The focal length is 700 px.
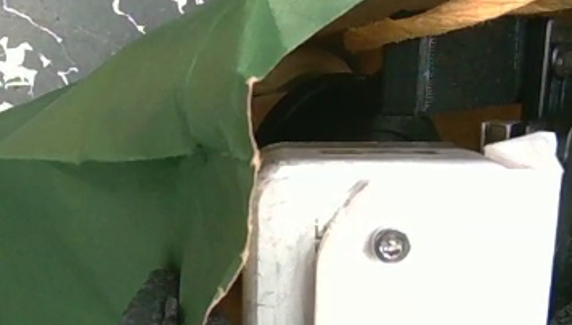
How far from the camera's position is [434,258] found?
102mm

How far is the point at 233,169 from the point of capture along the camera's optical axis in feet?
0.353

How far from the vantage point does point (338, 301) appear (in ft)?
0.334

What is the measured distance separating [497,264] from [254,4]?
0.056 metres

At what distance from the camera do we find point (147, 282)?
138 mm

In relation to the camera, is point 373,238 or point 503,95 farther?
point 503,95

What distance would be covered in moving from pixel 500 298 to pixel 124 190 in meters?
0.071

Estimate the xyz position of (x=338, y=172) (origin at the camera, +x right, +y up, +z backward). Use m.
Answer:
(0.007, -0.002, -0.105)

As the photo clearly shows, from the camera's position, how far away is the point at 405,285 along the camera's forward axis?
0.102 m

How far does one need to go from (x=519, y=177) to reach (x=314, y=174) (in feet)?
0.094

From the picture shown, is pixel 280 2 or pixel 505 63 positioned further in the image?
pixel 505 63

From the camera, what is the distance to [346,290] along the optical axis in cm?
10.2

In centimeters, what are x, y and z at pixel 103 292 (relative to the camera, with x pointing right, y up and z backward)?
(-4.0, -2.8, -14.6)

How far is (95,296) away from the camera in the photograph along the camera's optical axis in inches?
5.85

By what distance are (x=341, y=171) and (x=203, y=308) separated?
0.098 feet

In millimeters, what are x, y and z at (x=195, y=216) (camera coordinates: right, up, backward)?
(-16, -9, -120)

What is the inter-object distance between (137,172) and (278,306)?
43 mm

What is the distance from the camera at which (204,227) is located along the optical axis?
4.64 inches

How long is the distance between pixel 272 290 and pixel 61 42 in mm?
273

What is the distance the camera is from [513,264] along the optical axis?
0.102 m
